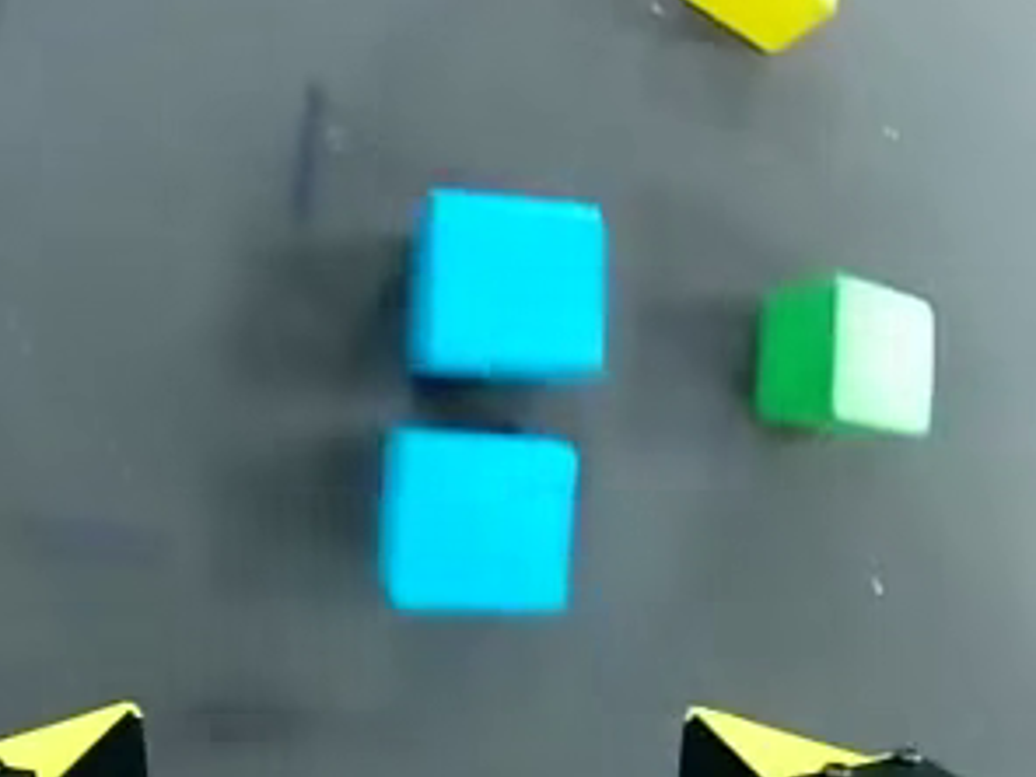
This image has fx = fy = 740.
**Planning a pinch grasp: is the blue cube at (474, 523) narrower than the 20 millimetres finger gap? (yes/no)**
no

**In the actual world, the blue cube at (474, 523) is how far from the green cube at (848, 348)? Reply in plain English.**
A string stretched from the blue cube at (474, 523) to the green cube at (848, 348) would measure 85 millimetres.

